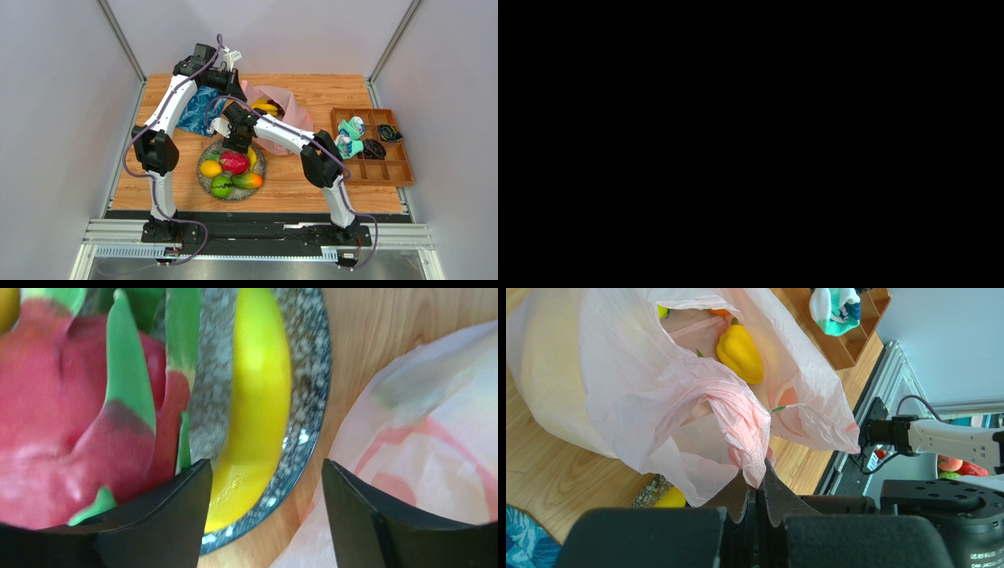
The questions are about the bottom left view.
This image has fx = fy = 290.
Question: What is the current distance between the fingertips and the banana at column 257, row 400?
Answer: Roughly 3.5 cm

